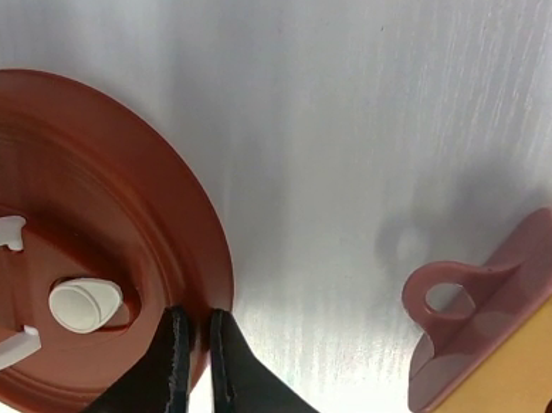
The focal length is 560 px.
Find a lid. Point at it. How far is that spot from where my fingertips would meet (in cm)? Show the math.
Where the fingertips would meet: at (202, 324), depth ≈ 14.9 cm
Lid: at (504, 291), depth ≈ 11.2 cm
Ahead = object depth − fingertip depth = 11.2 − 14.9 = -3.7 cm
Right of the fingertips ≈ 6.2 cm
Down from the fingertips ≈ -1.1 cm
Straight-line distance = √(ahead² + right² + down²) = √((-3.7)² + 6.2² + (-1.1)²) = 7.3 cm
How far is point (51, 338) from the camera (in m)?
0.17
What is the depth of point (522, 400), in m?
0.11
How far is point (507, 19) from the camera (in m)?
0.10
